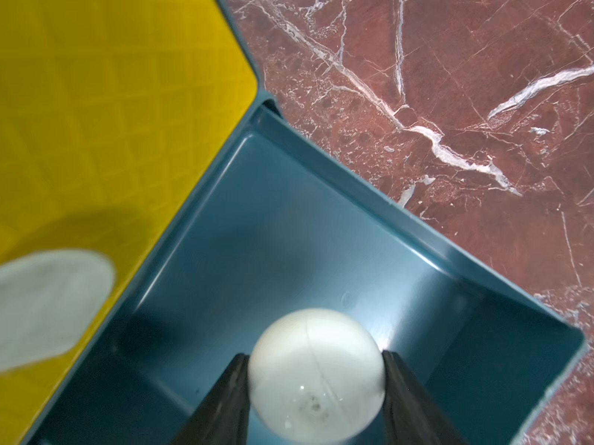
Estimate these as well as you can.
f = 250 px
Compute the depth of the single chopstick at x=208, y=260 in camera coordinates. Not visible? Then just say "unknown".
unknown
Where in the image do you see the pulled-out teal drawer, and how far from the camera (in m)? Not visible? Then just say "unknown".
x=267, y=239, 0.175 metres
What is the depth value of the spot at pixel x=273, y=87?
0.276 metres
